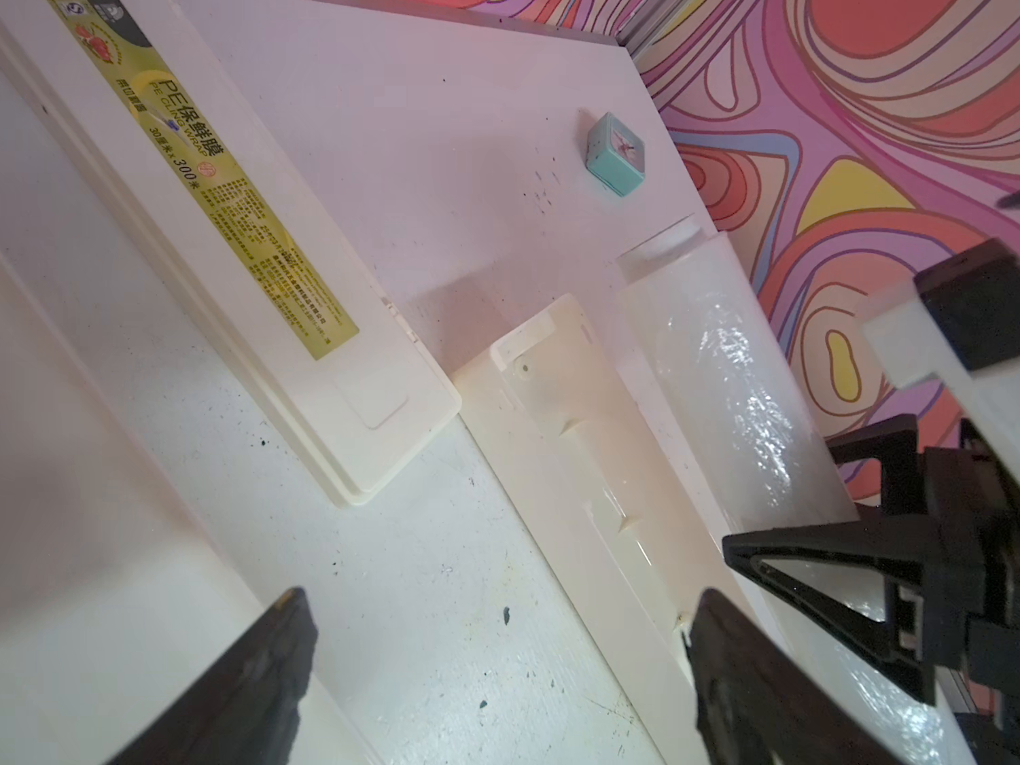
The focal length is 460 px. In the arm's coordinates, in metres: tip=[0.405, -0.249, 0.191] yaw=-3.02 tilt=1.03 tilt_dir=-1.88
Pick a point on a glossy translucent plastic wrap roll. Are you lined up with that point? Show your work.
Glossy translucent plastic wrap roll: pixel (694, 316)
Where the gripper would land, going straight down: (299, 592)
Gap right in the picture: about 0.120 m
Gap up in the picture: about 0.109 m
Picture right, in the arm's axes = (cos(yaw), sin(yaw)) = (cos(-3.02), sin(-3.02)) = (-0.993, -0.121)
Picture up, in the arm's axes = (-sin(yaw), cos(yaw)) = (0.121, -0.993)
Move = gap right * picture right + gap up * picture up = 0.120 * (-0.993, -0.121) + 0.109 * (0.121, -0.993) = (-0.106, -0.123) m
Target = tip + move = (0.405, -0.249) + (-0.106, -0.123) = (0.299, -0.372) m
Length of the move = sqrt((-0.106)^2 + (-0.123)^2) = 0.162 m
Lined up (within 0.02 m)? 0.162 >= 0.02, so no
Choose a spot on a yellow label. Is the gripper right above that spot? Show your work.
Yellow label: pixel (147, 86)
Where the gripper would land, going straight down: (299, 592)
Gap right in the picture: about -0.122 m
Gap up in the picture: about 0.233 m
Picture right, in the arm's axes = (cos(yaw), sin(yaw)) = (cos(-3.02), sin(-3.02)) = (-0.993, -0.121)
Picture up, in the arm's axes = (-sin(yaw), cos(yaw)) = (0.121, -0.993)
Move = gap right * picture right + gap up * picture up = -0.122 * (-0.993, -0.121) + 0.233 * (0.121, -0.993) = (0.149, -0.217) m
Target = tip + move = (0.405, -0.249) + (0.149, -0.217) = (0.554, -0.466) m
Length of the move = sqrt(0.149^2 + (-0.217)^2) = 0.263 m
Lined up (within 0.02 m)? 0.263 >= 0.02, so no
